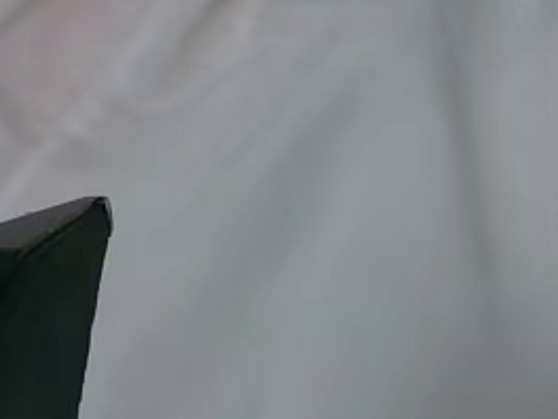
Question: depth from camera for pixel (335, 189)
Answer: 0.193 m

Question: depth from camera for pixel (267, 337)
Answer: 0.179 m

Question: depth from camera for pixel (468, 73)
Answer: 0.216 m

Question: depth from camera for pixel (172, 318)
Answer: 0.182 m

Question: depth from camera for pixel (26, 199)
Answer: 0.203 m

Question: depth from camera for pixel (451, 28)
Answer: 0.224 m

